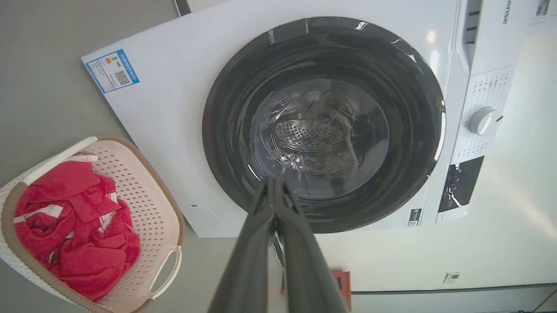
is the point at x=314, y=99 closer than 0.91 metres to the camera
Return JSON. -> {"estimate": true}
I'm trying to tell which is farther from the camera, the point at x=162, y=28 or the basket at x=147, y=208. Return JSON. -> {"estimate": "basket at x=147, y=208"}
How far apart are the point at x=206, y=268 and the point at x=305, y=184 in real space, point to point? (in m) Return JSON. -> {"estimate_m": 0.562}
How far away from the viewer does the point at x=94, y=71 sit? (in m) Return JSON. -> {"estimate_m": 0.474}
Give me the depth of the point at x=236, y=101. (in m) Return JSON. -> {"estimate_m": 0.445}
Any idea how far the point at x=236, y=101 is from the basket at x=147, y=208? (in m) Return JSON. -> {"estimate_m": 0.343}
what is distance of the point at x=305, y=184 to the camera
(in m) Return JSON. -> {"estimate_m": 0.581}
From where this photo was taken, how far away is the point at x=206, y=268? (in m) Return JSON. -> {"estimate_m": 0.819}
